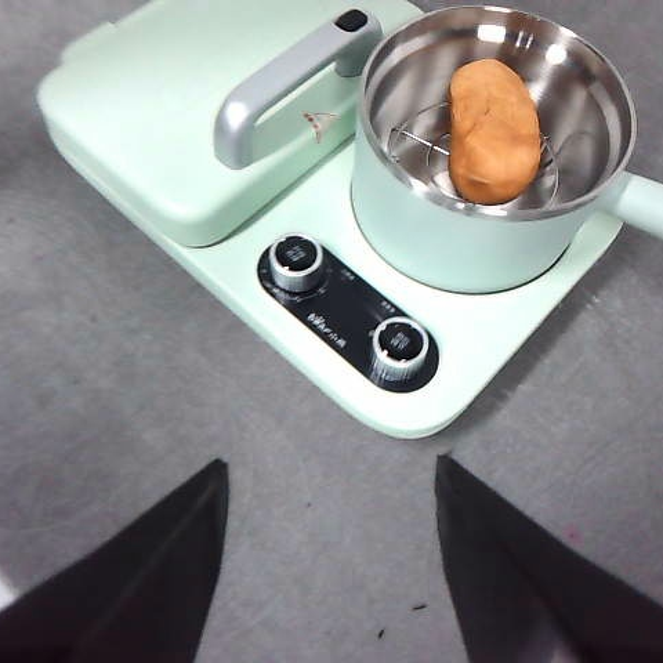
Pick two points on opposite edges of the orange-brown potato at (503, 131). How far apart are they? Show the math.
Actual span ≈ 4.8 cm
Edge pixels: (452, 131), (539, 132)
Span in the image = sqrt((539 - 452)^2 + (132 - 131)^2) = 87 px
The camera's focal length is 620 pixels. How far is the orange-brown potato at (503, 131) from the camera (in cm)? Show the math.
Depth = focal length * actual span / span in the image = 620 * 4.8 / 87 = 34.2 cm
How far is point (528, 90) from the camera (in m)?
0.388
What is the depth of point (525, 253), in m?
0.360
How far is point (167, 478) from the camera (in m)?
0.395
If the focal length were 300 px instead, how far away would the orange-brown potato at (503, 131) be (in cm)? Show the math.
Depth = focal length * actual span / span in the image = 300 * 4.8 / 87 = 16.6 cm
